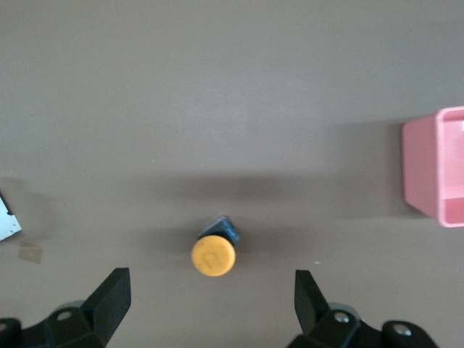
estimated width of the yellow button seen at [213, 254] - 0.040 metres
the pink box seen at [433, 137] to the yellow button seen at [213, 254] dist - 0.232 metres
